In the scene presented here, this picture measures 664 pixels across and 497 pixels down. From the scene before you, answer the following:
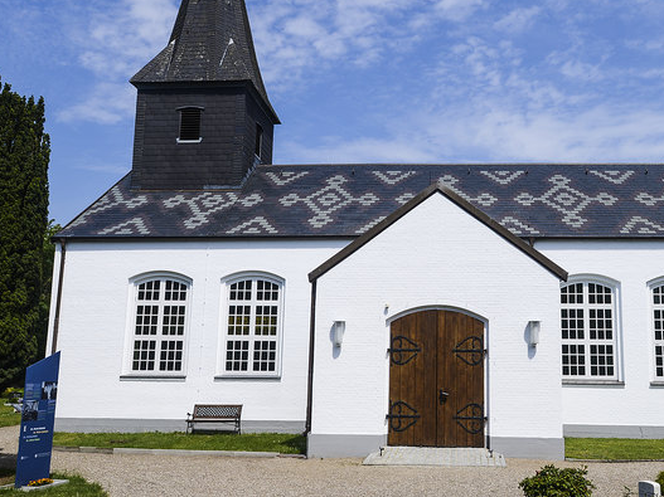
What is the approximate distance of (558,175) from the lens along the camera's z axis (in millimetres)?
23239

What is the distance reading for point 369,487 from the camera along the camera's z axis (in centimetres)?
1171

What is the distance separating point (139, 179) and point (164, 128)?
1.91 metres

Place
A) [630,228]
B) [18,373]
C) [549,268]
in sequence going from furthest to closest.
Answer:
[630,228] > [549,268] > [18,373]

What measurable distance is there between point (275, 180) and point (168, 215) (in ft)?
12.4

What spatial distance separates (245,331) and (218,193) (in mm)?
5365

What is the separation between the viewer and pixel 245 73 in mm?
23814

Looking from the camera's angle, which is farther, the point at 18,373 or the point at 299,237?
the point at 299,237

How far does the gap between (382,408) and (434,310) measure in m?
2.43

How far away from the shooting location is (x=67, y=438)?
19.1 m

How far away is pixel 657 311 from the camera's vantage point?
62.6 ft

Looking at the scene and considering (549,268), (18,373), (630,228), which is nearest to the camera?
(18,373)

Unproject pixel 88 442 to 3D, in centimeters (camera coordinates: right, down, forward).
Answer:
(-596, 487, 1828)

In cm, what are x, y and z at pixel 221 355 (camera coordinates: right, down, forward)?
(-308, 311, 2066)

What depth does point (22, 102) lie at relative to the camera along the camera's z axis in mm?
13637

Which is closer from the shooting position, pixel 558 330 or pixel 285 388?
pixel 558 330

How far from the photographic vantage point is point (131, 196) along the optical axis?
24.2m

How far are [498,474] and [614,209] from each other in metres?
11.3

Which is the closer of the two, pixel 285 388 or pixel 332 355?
pixel 332 355

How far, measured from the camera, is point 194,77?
79.5ft

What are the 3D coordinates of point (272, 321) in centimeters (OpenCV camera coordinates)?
(-162, 215, 2067)

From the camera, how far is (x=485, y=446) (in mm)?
14744

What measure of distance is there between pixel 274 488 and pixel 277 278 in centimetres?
954
